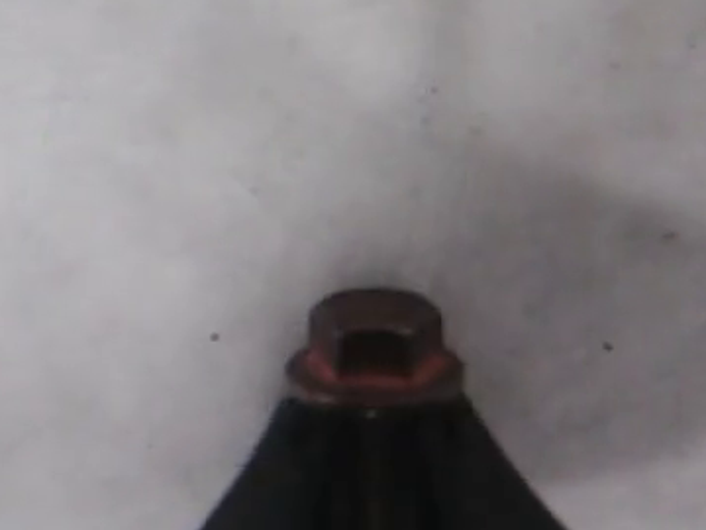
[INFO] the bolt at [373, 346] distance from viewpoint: 11cm.
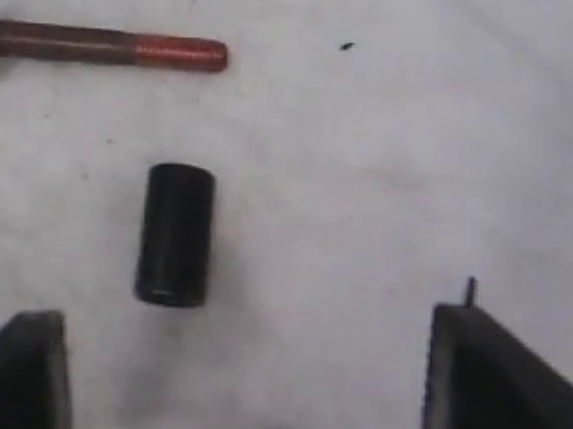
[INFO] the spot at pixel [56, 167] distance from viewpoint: 23cm.
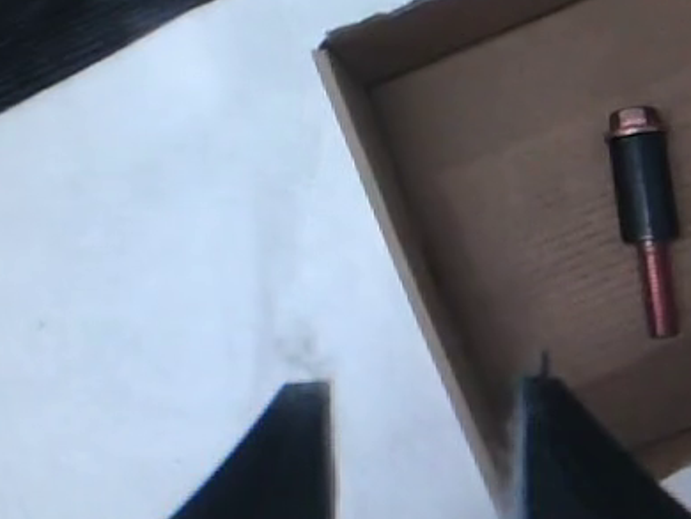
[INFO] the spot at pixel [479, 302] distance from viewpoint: 29cm.
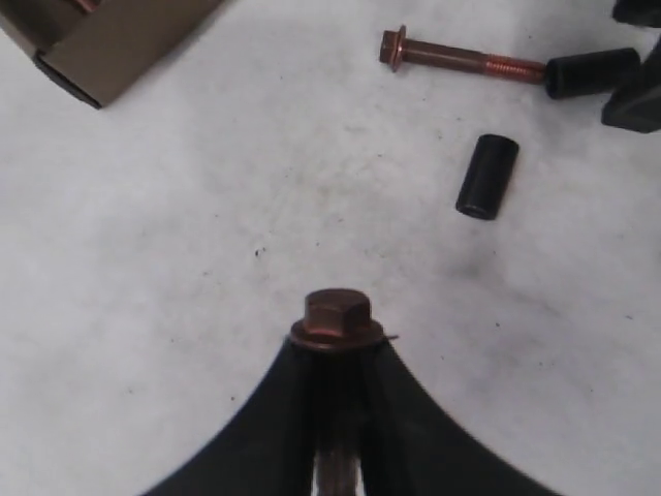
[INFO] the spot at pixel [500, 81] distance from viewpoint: 23cm.
